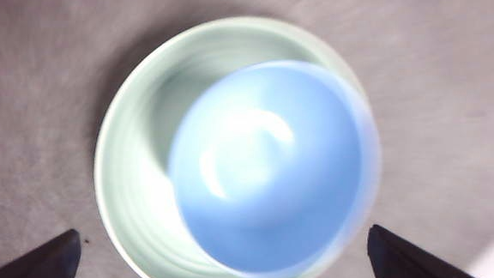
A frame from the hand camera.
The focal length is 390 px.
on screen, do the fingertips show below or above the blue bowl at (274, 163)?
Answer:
below
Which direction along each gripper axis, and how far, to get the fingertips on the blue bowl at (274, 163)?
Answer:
3.6 centimeters right, 4.8 centimeters down and 17.2 centimeters forward
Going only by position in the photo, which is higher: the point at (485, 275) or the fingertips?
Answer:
the fingertips
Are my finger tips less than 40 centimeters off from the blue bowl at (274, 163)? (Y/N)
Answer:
Y
